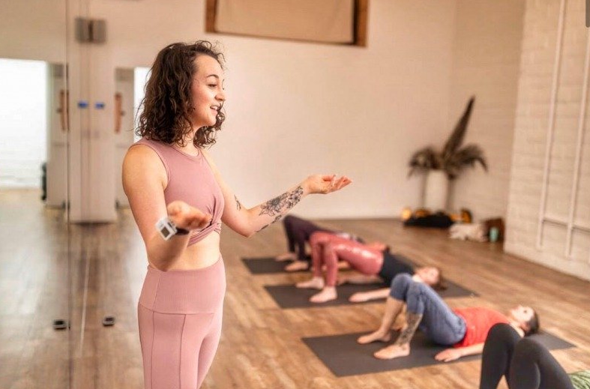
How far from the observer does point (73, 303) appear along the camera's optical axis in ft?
8.87

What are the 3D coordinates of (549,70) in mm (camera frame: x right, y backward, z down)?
(2148, -4762, -1049)

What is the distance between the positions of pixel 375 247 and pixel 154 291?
2889 mm

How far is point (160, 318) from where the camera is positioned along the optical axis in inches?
48.1

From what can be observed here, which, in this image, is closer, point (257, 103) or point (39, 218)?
point (39, 218)

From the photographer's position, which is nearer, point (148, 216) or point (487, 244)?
point (148, 216)

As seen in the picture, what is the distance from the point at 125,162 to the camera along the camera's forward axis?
1153 millimetres

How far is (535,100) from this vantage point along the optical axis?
4.95 metres

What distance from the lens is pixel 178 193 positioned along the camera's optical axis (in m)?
1.18

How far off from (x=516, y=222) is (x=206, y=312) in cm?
452

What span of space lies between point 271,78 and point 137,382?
445cm

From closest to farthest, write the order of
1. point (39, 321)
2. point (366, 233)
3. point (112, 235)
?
point (39, 321) < point (112, 235) < point (366, 233)

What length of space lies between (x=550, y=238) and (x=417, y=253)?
1.13 metres

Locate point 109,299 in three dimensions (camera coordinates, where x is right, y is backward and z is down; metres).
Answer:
(-1.15, -3.49, 0.65)

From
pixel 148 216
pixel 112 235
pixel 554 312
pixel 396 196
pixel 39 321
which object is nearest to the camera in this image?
pixel 148 216

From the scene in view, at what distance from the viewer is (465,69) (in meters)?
6.83

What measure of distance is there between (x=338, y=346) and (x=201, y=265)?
1.89m

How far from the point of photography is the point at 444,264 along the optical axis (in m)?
4.80

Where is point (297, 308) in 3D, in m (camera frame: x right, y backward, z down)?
(0.02, -3.56, 0.72)

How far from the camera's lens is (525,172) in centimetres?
508

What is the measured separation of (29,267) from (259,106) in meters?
4.93

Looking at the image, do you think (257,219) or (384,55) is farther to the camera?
(384,55)

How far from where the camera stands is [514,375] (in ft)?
6.03
